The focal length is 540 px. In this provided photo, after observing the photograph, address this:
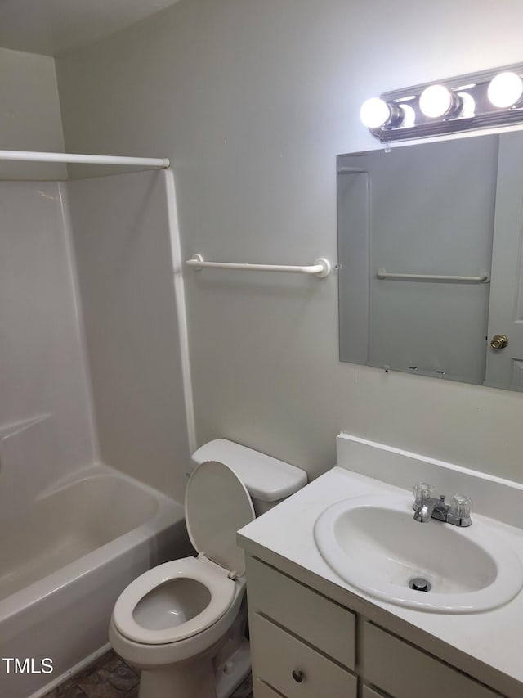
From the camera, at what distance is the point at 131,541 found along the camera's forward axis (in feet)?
7.06

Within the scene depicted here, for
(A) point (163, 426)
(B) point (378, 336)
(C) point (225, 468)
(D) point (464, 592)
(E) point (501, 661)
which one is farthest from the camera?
(A) point (163, 426)

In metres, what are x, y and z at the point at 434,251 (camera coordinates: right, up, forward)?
(0.45, 0.25, 1.42)

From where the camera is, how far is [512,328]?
133 centimetres

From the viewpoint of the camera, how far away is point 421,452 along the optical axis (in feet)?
5.16

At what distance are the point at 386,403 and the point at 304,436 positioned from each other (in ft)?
1.21

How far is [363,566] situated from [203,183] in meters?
1.36

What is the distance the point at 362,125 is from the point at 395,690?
1396 millimetres

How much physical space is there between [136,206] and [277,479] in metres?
1.22

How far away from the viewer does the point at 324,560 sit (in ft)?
4.30

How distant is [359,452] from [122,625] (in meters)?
0.91

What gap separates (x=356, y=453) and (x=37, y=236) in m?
1.79

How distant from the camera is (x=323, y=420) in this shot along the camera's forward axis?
1.80 metres

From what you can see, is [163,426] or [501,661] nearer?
[501,661]

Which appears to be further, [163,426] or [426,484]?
[163,426]

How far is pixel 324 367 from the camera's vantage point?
175cm

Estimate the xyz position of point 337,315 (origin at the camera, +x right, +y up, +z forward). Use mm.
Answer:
(235, 103, 1665)

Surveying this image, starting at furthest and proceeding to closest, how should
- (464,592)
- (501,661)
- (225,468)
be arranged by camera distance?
(225,468), (464,592), (501,661)

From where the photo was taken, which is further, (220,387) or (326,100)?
(220,387)

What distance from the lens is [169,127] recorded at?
78.7 inches

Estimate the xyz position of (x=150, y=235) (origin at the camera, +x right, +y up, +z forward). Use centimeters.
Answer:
(-45, 46, 218)

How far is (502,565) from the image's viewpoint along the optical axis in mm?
1255

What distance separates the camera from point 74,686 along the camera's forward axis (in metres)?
2.00
